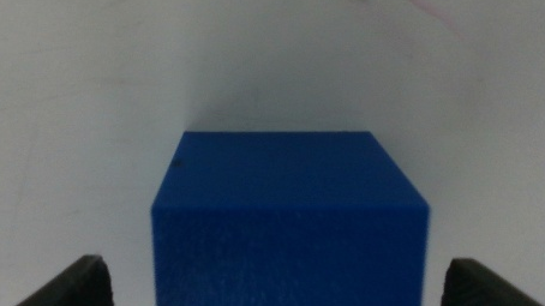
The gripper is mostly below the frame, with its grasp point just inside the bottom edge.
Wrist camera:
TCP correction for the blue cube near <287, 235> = Right 0.00 m, up 0.02 m
